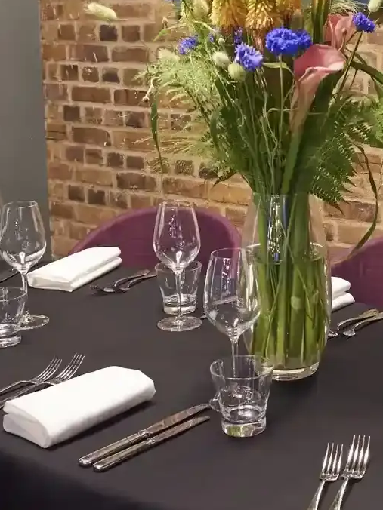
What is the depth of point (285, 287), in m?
1.537
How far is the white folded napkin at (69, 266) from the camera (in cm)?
212.1
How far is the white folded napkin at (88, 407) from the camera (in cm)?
140.0
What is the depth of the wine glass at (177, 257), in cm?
184.8
